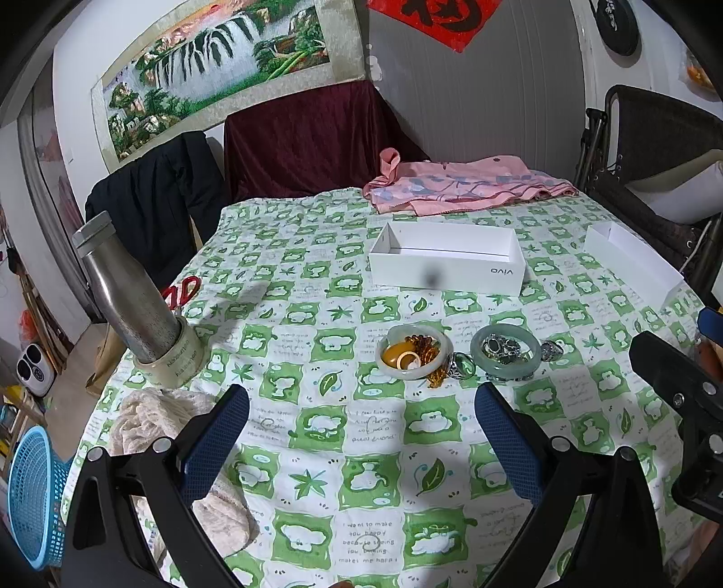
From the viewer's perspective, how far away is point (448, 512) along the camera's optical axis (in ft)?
0.479

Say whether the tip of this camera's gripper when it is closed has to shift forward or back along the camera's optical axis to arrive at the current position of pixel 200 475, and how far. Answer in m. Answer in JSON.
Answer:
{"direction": "back", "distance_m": 0.068}

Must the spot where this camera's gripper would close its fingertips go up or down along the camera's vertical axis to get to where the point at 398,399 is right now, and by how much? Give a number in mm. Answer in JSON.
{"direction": "down", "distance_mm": 43}

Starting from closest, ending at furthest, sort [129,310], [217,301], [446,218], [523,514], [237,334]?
[523,514]
[129,310]
[237,334]
[217,301]
[446,218]

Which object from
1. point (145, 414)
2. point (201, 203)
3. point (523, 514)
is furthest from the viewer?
point (201, 203)

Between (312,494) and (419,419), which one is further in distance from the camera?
(419,419)

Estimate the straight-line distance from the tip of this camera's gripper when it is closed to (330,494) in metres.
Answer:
0.111

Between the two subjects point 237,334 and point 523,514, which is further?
point 237,334

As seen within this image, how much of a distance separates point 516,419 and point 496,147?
95.6cm

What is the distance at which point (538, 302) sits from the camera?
28.3 centimetres

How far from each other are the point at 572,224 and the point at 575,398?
0.399m

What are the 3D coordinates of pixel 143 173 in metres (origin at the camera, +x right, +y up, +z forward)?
(-0.717, 0.437, 0.612)

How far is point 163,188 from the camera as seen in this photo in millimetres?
658

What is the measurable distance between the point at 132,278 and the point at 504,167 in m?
0.898

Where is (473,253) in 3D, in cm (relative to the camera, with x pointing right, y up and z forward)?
(15.6, 7.8, 37.0)

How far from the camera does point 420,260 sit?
12.34 inches

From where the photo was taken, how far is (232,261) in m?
0.481

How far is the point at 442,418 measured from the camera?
206 millimetres

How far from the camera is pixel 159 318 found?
246 mm

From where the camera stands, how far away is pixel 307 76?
1.986 feet

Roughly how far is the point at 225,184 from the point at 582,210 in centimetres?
93.5

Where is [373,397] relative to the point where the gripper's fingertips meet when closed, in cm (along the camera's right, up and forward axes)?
(0.9, -4.3, 10.2)

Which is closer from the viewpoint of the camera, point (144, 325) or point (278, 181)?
point (144, 325)

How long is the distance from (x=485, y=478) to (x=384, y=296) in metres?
0.231

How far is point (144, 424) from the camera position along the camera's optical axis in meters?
0.175

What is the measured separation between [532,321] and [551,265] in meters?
0.131

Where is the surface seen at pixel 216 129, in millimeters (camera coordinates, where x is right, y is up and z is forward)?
(-501, 608, 707)
